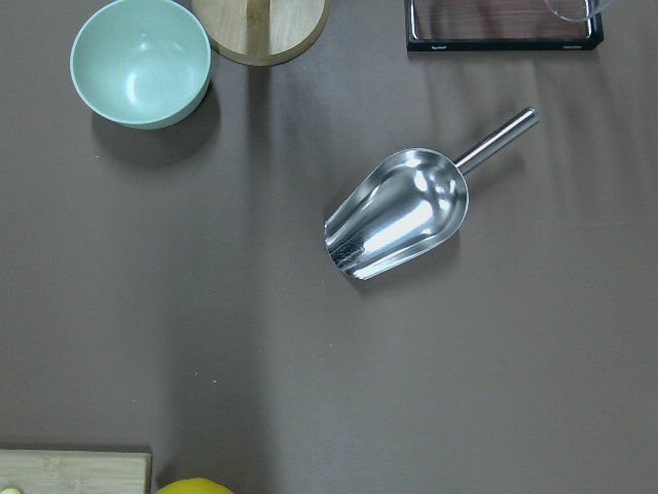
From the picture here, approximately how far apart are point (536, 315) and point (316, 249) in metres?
0.23

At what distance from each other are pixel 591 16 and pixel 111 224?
21.91 inches

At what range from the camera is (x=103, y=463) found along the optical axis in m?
0.43

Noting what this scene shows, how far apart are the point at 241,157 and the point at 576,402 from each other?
41.6 cm

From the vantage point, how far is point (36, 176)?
0.49 m

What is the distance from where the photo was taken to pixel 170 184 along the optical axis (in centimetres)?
49.4

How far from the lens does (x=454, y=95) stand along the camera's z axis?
51.5cm

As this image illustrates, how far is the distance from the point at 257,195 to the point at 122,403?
0.795 feet

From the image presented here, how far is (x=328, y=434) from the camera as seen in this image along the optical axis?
1.494ft

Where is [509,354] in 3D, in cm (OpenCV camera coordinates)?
(17.7, 10.8, 47.0)

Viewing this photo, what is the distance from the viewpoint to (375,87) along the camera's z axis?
1.691ft

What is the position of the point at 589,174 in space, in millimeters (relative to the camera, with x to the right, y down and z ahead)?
(274, -75, 502)

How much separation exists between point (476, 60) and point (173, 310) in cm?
41.8

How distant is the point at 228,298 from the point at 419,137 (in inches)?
10.29

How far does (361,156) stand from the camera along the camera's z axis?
50.2cm

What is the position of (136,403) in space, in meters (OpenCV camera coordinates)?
(-0.187, 0.153, 0.458)

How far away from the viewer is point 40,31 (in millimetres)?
520

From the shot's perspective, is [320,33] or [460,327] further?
[320,33]

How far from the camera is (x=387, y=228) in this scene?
467 mm

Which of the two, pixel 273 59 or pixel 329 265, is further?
pixel 273 59

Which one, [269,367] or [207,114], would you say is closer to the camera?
[269,367]
